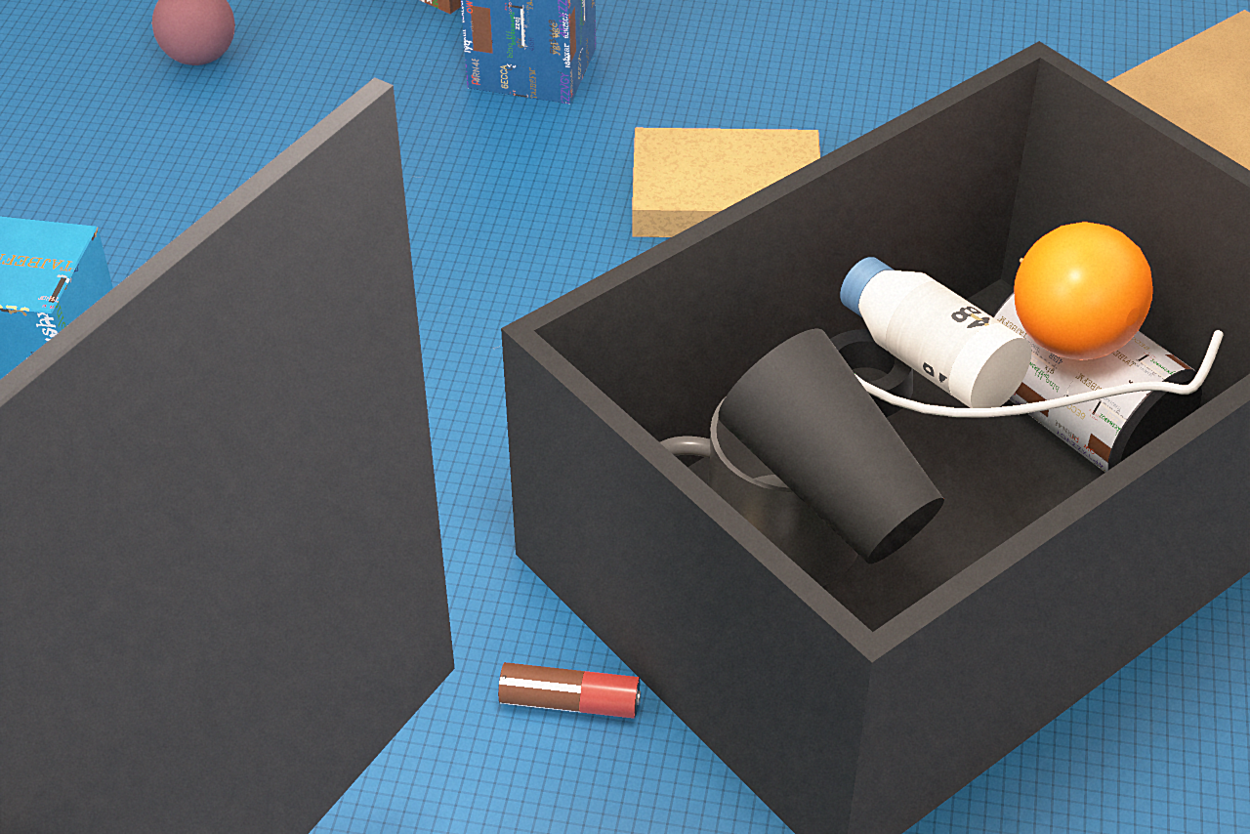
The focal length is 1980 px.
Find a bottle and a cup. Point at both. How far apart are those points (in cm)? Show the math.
Bottle: pixel (937, 333), depth ≈ 99.5 cm
Cup: pixel (831, 445), depth ≈ 95.7 cm
Difference across the image ≈ 8.0 cm
Depth difference = 99.5 − 95.7 = 3.8 cm
Distance = √(difference across the image² + depth difference²) = √(8.0² + 3.8²) = 8.9 cm
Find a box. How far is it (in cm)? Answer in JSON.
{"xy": [707, 172], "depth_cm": 127.9}
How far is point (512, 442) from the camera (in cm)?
101.9
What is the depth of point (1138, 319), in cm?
105.2
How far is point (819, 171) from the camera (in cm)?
104.8
